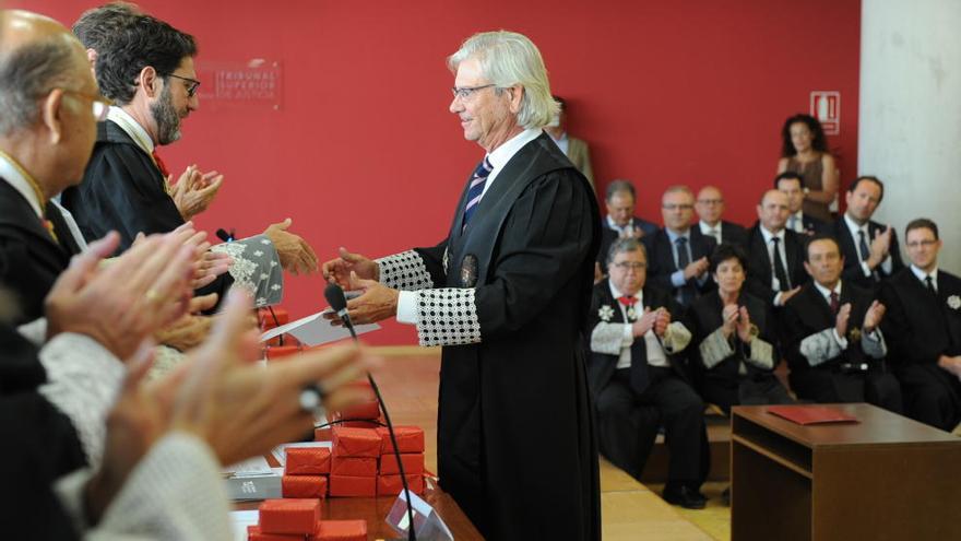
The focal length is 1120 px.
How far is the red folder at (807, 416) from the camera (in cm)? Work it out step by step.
Endpoints: (767, 409), (858, 421)
Physical size ≈ 33.5 cm
Apparent size = √((858 - 767)² + (421 - 409)²) = 92 px
Depth = focal length · physical size / apparent size = 1120 · 33.5 / 92 = 407.8 cm
